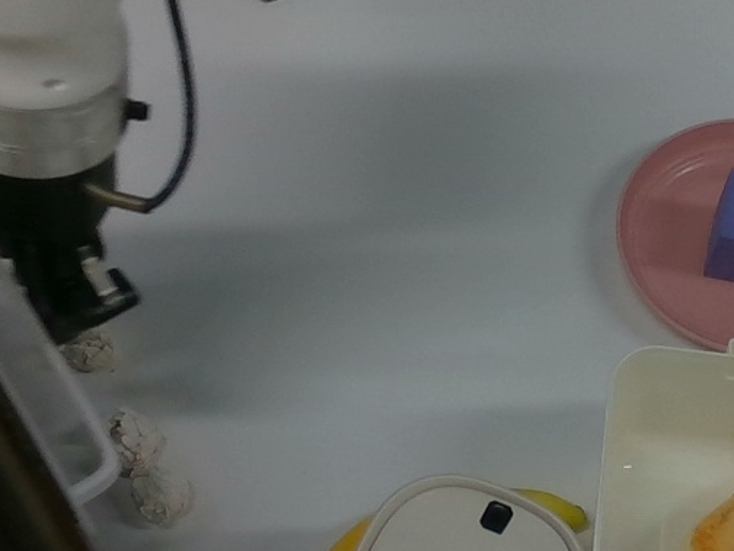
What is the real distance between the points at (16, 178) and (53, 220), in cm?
3.2
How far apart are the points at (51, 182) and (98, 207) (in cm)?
3.9
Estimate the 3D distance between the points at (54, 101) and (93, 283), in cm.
13.7
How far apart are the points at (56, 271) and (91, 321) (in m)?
0.033
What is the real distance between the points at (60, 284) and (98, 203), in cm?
8.0
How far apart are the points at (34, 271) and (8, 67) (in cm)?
17.5
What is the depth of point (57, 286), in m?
0.719
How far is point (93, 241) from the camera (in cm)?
67.8
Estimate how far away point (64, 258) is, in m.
0.677
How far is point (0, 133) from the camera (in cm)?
58.3
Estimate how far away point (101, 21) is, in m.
0.556
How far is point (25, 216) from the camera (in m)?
0.641
